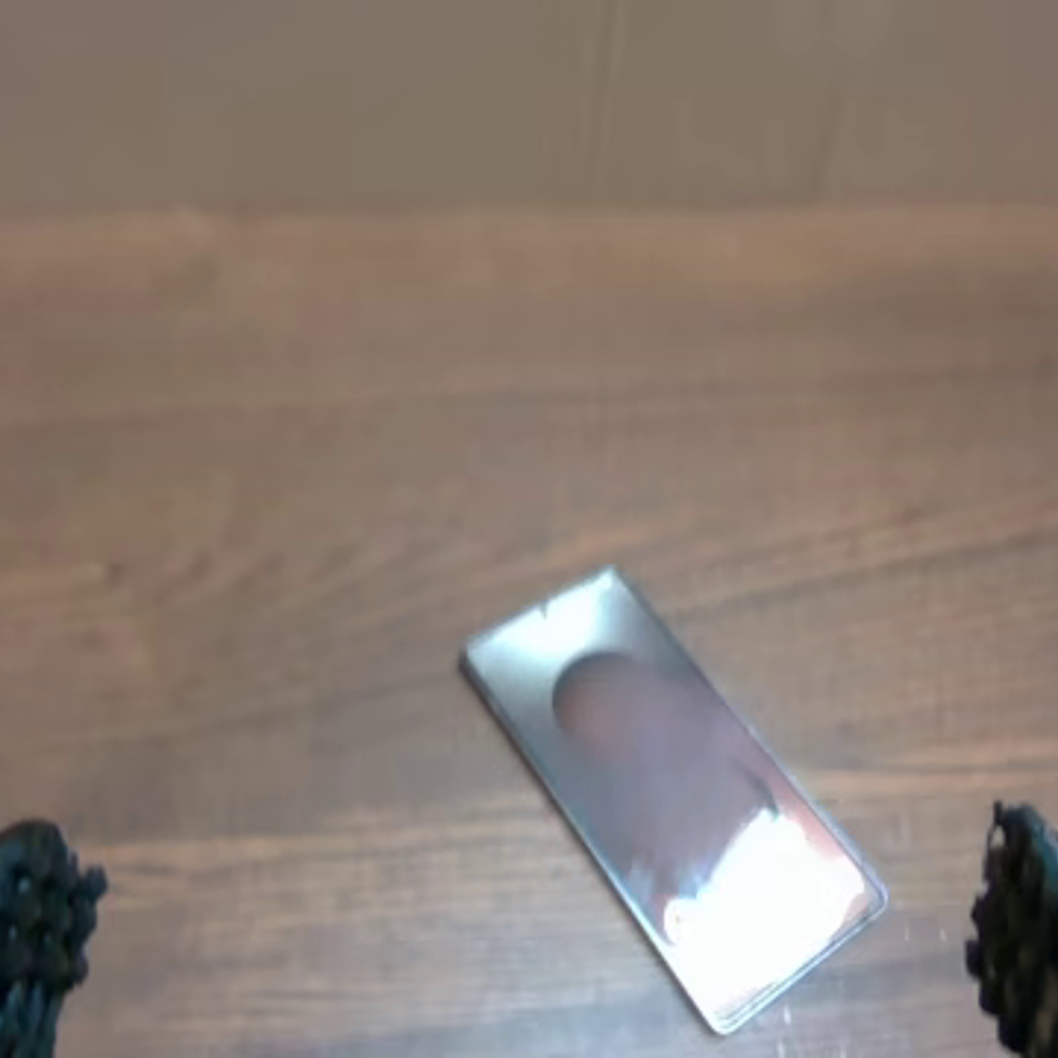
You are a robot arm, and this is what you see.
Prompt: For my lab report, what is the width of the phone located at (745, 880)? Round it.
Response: 8 centimetres

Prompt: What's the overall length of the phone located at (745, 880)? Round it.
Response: 16 centimetres

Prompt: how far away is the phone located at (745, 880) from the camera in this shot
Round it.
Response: 33 centimetres

